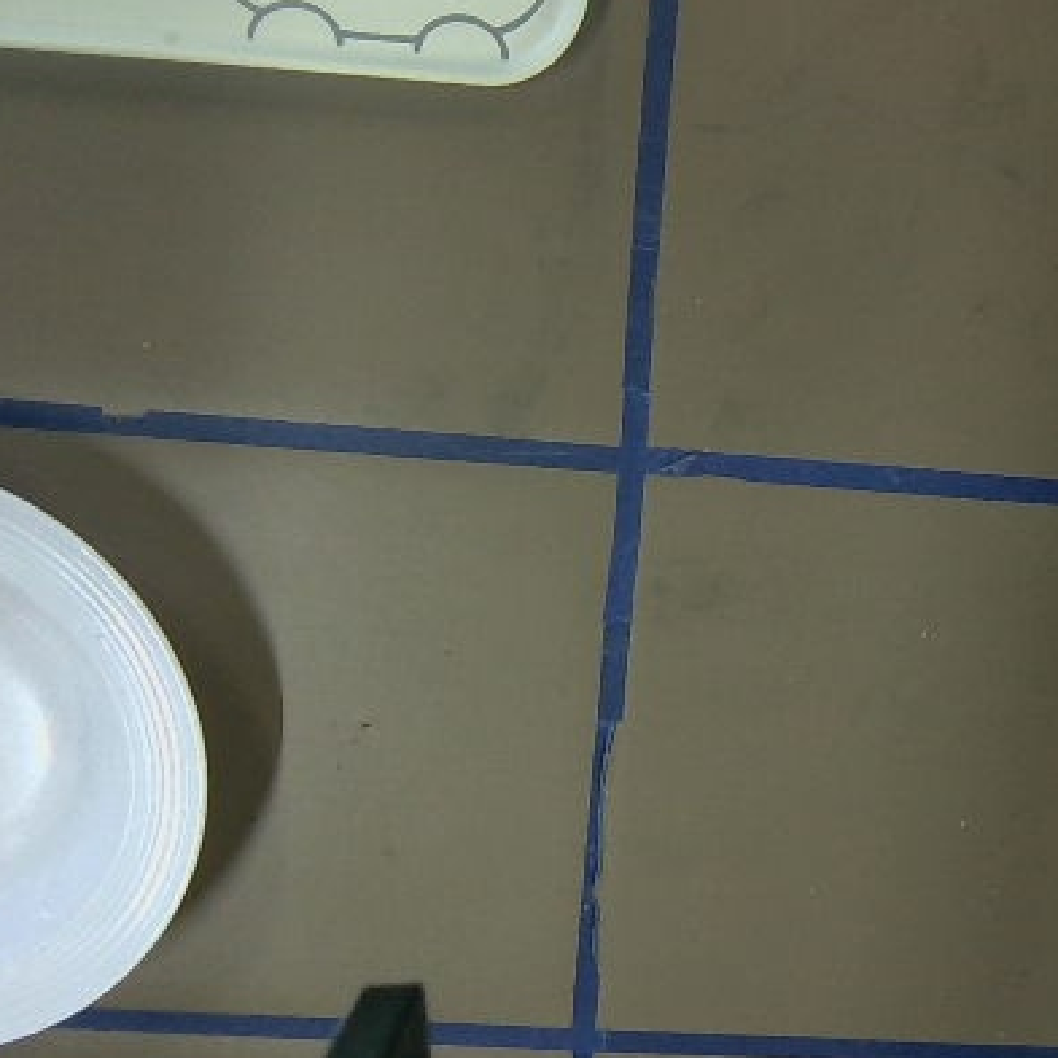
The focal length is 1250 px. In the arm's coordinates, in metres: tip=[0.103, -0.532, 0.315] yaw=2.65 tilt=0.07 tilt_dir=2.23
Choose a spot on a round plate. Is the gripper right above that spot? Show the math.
Round plate: pixel (22, 757)
Where the gripper would land: (684, 588)
Error right in the picture ≈ -0.252 m
Error up in the picture ≈ -0.055 m
Picture right, in the arm's axes = (cos(yaw), sin(yaw)) = (cos(2.65), sin(2.65)) = (-0.882, 0.472)
Picture up, in the arm's axes = (-sin(yaw), cos(yaw)) = (-0.472, -0.882)
Move = error right × picture right + error up × picture up = -0.252 × (-0.882, 0.472) + (-0.055) × (-0.472, -0.882) = (0.248, -0.070) m
New position = tip + move = (0.103, -0.532) + (0.248, -0.070) = (0.351, -0.602) m
Distance to move = √(0.248² + (-0.070)²) = 0.258 m
Lined up (within 0.02 m)? 0.258 ≥ 0.02, so no
